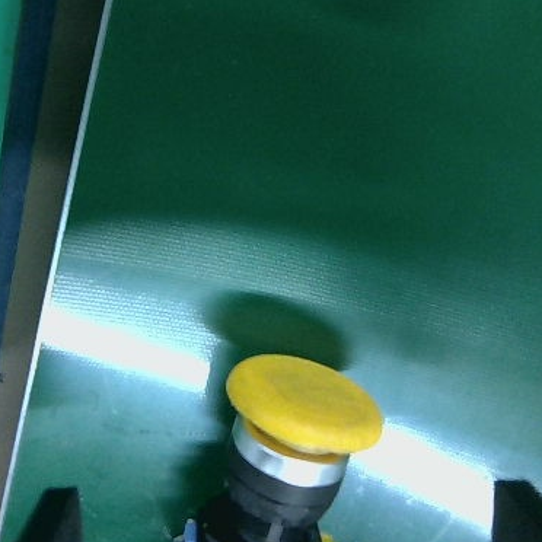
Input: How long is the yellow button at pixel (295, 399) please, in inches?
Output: 1.5 inches.
